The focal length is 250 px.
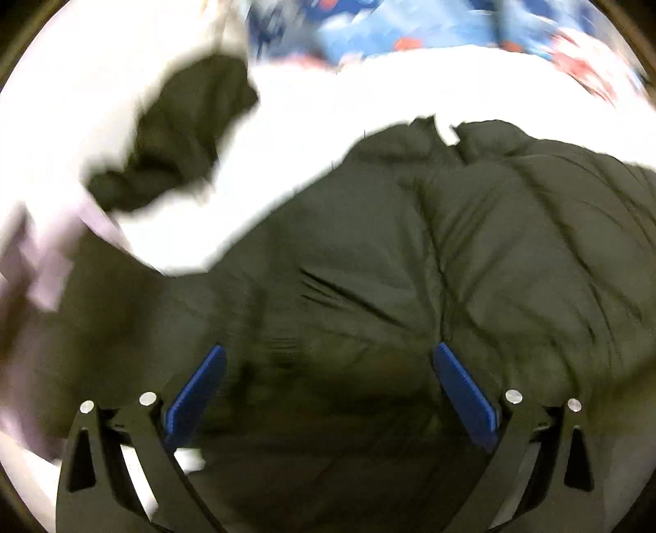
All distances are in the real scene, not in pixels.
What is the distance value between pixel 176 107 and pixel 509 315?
1.786 feet

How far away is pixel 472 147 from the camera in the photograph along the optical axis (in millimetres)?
199

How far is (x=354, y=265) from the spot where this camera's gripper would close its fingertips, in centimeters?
6.0

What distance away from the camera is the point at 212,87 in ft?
1.22

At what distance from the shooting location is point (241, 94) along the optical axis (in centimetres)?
43.0

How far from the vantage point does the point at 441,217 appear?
16.9cm

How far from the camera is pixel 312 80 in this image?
559mm

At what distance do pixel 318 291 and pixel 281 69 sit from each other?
0.76m

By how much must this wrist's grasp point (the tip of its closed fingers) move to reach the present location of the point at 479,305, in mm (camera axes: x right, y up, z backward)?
(89, 16, 1)

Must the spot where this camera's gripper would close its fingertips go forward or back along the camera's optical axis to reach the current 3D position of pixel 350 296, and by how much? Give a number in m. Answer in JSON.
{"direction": "forward", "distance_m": 0.030}

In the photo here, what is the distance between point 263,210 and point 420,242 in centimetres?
24.8

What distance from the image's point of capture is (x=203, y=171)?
1.188 ft

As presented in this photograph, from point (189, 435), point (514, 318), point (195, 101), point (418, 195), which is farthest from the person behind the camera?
point (195, 101)

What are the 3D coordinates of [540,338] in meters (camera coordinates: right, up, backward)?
(0.118, -0.036, -0.101)

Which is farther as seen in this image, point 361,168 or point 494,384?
point 361,168

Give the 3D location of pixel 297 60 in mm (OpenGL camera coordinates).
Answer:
(-99, 681, -588)

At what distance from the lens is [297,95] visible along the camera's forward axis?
52.2 cm

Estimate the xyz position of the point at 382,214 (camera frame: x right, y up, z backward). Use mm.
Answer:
(41, 45, -186)

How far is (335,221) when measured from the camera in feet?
0.64

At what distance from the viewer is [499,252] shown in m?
0.14

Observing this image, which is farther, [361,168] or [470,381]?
[361,168]

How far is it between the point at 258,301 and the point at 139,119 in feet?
1.37

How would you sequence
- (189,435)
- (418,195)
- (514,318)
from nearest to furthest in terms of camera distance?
(189,435) → (514,318) → (418,195)

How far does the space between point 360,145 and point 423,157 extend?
0.07m

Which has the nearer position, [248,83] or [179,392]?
[179,392]

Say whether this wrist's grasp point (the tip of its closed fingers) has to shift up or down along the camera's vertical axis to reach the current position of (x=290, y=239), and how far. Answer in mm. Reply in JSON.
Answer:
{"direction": "up", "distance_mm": 63}

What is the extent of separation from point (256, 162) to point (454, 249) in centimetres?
40.7
